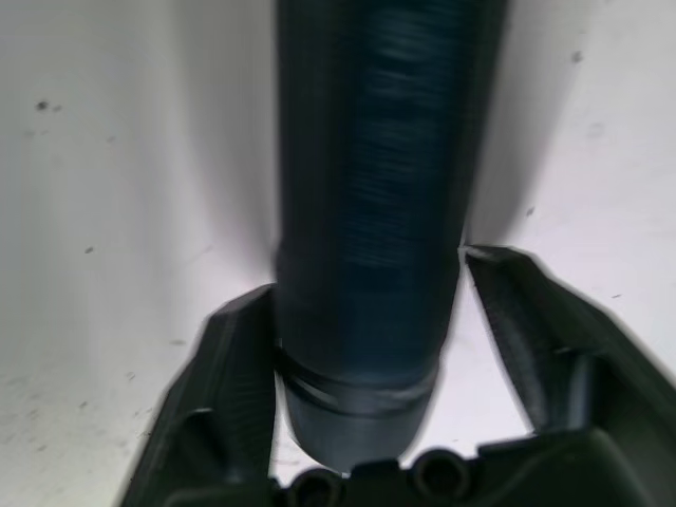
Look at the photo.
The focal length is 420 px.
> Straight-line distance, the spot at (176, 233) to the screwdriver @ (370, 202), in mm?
57 millimeters
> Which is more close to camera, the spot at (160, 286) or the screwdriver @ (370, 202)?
The screwdriver @ (370, 202)
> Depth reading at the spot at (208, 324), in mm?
80 millimeters
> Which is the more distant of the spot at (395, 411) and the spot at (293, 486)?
The spot at (395, 411)
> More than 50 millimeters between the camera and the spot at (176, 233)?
Yep
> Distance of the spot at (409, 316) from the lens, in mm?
80 millimeters
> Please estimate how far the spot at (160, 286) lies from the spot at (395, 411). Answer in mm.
69 millimeters
